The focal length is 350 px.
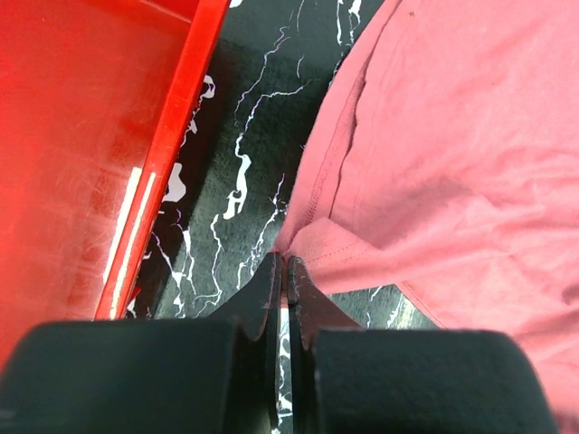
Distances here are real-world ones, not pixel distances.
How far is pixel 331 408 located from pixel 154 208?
191mm

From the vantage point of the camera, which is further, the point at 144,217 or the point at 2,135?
the point at 2,135

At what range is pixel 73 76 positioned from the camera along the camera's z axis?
247 millimetres

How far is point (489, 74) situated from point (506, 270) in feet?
0.558

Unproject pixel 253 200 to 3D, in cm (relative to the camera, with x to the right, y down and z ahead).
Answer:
(-2.9, -1.6, 28.0)

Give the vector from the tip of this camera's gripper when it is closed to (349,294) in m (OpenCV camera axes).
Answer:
(0.052, 0.044, 0.151)

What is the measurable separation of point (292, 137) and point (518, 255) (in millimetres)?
230

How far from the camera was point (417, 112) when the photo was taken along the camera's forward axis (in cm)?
28.4

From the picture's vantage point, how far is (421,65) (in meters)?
0.278

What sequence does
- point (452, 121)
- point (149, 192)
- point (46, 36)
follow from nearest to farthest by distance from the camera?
point (149, 192), point (46, 36), point (452, 121)

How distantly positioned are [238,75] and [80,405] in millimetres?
269

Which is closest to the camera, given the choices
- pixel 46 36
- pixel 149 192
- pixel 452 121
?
pixel 149 192

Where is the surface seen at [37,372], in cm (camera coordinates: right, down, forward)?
(-2.2, 1.3, 3.1)

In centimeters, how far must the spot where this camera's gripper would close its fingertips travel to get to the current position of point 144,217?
9.8

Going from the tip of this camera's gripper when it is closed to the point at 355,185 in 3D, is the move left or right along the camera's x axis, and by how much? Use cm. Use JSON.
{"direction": "right", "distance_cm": 5.3}

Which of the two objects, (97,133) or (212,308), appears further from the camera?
(212,308)

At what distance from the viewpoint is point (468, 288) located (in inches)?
12.31

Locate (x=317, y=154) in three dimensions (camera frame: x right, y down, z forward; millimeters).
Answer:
(20, -50, 266)

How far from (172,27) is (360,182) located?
18.0cm

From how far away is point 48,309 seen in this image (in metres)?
0.264

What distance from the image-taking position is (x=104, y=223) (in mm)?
262

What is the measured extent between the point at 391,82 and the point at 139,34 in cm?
19.0

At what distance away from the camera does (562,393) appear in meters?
0.338

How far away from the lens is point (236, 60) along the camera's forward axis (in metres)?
0.265

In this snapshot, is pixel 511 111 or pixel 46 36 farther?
pixel 511 111

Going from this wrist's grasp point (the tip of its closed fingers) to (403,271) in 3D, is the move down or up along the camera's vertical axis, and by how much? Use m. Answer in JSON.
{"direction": "down", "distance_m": 0.022}

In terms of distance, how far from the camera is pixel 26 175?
25.1 centimetres
